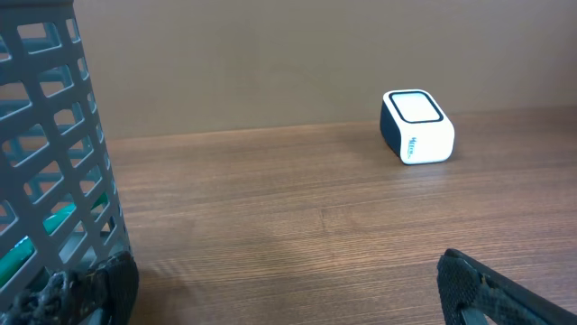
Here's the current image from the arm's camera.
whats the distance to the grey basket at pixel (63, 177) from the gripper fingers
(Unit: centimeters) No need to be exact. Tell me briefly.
About 18cm.

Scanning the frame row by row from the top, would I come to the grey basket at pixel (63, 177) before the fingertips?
Yes.

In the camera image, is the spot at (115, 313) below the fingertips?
Yes.

